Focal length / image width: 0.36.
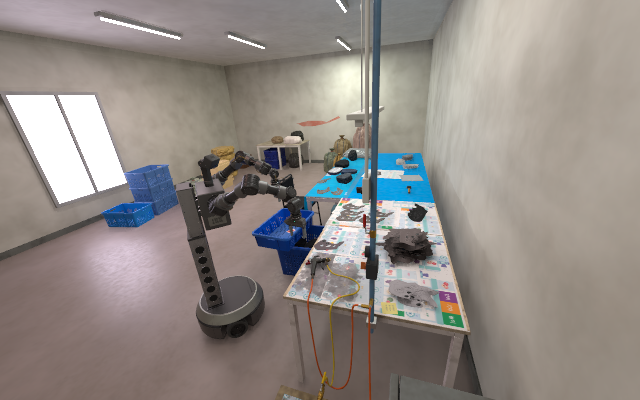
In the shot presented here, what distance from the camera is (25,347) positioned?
2.075m

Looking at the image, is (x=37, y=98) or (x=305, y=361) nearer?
(x=305, y=361)

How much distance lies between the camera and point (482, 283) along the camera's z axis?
5.148ft

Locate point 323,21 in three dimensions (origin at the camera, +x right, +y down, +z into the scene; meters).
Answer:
(0.054, -2.774, 3.845)

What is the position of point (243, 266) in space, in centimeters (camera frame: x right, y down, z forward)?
(-90.6, 78.8, 293.1)

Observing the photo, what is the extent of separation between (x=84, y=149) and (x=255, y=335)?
456.5 cm

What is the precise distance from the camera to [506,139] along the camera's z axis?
1.337 m

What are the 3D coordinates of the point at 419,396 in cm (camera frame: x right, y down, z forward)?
(19.9, 39.3, 49.5)

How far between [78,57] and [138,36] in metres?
1.116

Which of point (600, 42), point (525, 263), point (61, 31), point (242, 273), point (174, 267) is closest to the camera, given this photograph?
point (600, 42)

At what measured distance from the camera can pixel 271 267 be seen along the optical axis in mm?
2879

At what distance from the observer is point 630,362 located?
0.576 meters

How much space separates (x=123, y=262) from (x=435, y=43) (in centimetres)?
664.8

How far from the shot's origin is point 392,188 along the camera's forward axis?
9.711 feet

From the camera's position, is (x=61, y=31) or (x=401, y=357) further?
(x=61, y=31)

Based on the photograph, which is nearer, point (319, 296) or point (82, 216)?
point (319, 296)

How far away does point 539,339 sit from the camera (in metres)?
0.933

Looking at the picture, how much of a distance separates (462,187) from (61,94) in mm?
5790

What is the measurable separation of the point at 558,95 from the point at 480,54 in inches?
51.07

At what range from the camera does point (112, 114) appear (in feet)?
15.120

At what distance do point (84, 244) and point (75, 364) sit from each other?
248.5 cm

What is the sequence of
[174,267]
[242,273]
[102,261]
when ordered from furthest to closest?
[102,261]
[174,267]
[242,273]

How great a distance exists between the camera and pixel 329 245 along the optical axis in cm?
185.9
